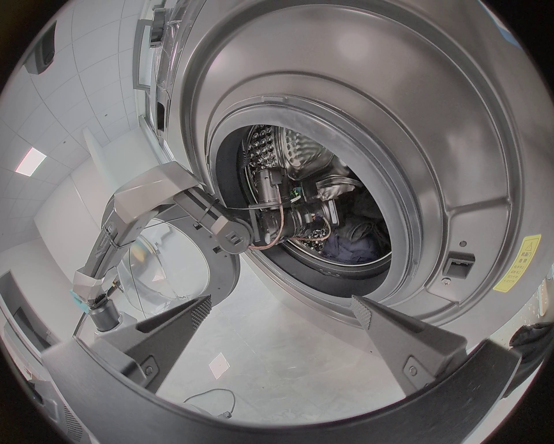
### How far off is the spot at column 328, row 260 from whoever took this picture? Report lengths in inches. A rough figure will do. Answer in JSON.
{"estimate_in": 12}

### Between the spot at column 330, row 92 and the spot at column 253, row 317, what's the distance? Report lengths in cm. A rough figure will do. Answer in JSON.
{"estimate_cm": 76}

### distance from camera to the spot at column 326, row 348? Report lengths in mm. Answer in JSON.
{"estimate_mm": 389}

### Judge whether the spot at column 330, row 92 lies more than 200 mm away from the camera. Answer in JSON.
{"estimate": false}

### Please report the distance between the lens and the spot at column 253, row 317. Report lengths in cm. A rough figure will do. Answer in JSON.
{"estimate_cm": 61}

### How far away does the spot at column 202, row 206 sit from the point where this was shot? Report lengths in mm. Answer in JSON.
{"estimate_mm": 213}

